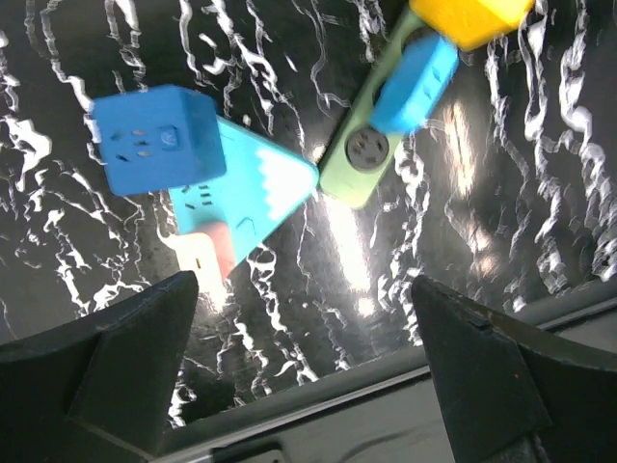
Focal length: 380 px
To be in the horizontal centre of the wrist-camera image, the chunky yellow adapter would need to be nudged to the left.
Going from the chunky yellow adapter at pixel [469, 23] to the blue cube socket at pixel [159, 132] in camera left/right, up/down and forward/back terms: 20.1 centimeters to the left, 8.8 centimeters down and 3.9 centimeters back.
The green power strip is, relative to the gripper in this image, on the right.
